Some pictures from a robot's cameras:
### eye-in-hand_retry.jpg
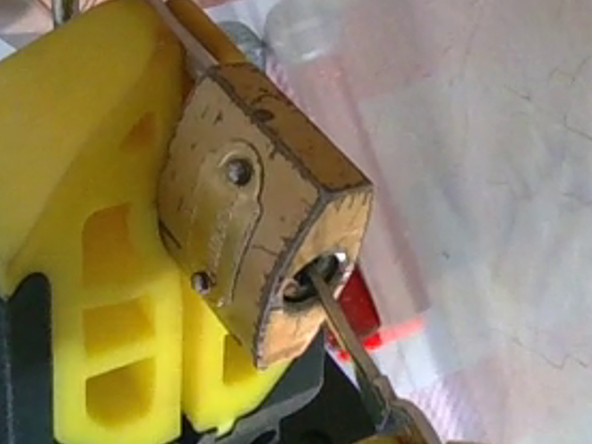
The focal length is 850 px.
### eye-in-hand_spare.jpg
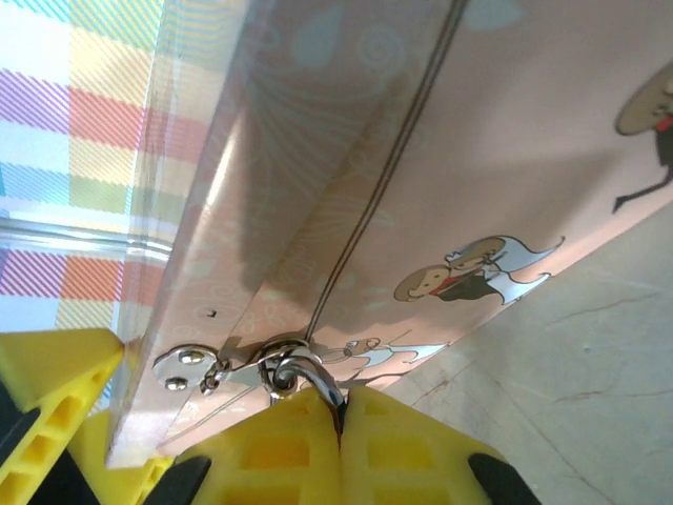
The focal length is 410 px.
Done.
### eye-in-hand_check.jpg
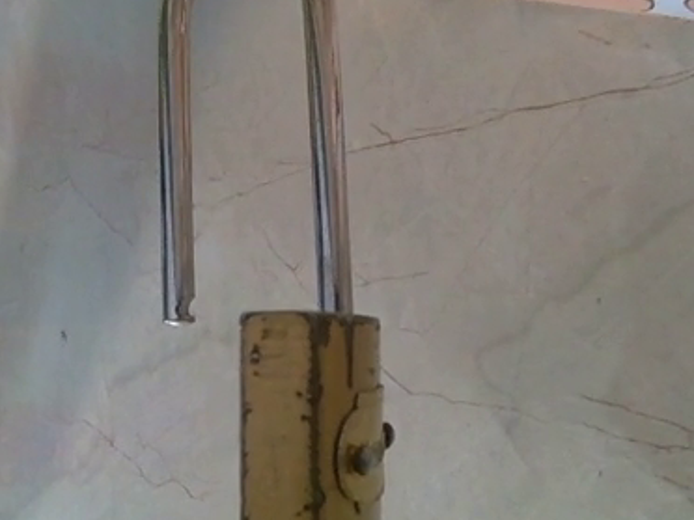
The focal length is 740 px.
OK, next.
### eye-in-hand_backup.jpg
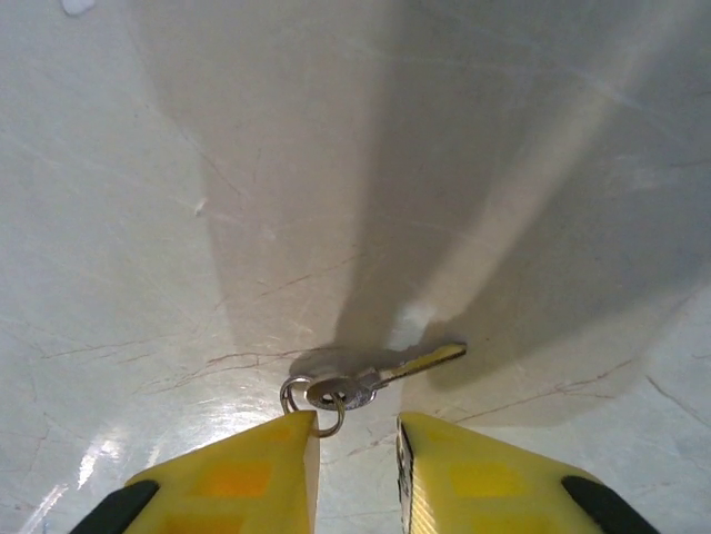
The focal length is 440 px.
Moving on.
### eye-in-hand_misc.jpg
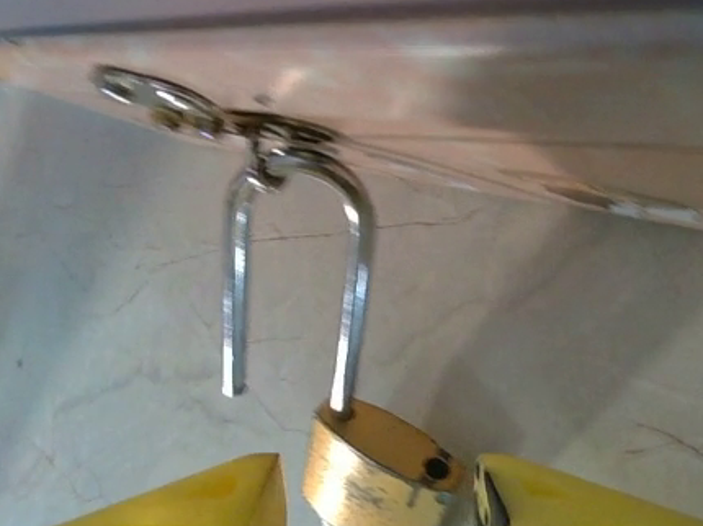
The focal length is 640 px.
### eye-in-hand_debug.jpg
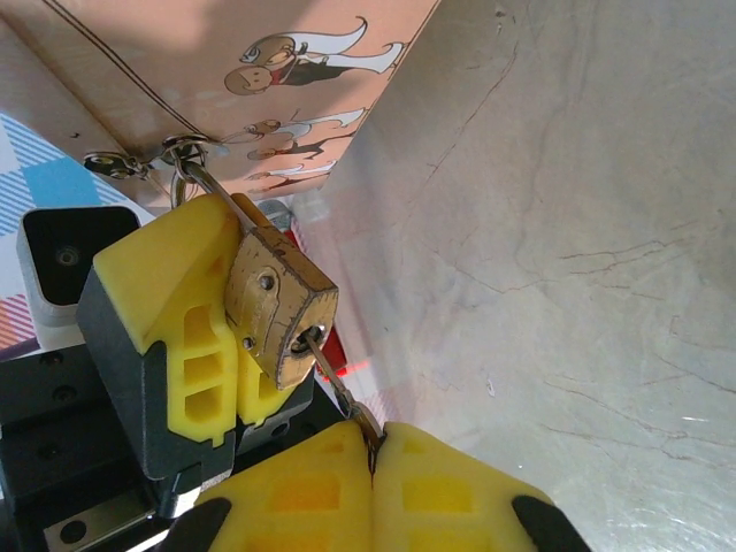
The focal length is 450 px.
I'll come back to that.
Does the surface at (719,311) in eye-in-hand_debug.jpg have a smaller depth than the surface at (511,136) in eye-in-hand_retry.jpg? Yep.
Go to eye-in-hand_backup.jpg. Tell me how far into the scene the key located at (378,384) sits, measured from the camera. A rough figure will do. About 0.09 m.
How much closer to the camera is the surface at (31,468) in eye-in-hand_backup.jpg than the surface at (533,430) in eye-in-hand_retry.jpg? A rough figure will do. 0.15 m.
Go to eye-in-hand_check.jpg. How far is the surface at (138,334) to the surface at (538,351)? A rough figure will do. About 0.14 m.
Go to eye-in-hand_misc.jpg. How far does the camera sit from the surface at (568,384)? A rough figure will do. About 0.12 m.
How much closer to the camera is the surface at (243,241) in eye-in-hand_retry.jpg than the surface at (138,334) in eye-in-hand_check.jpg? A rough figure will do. 0.12 m.
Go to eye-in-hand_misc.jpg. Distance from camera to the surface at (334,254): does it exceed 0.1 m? Yep.
